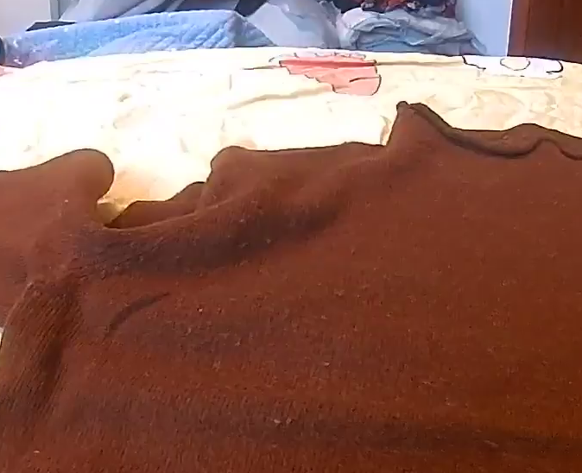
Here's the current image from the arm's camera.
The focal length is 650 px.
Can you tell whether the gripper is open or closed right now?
No, the gripper's fingers can't be seen in this photo.
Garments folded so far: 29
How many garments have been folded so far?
29 garments
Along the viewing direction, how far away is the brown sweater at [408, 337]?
Roughly 20.1 centimetres.
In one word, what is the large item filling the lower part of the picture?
Sweater
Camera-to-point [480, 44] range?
Roughly 231.7 centimetres.
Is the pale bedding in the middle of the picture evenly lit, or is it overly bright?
It is overly bright, with parts looking washed out.
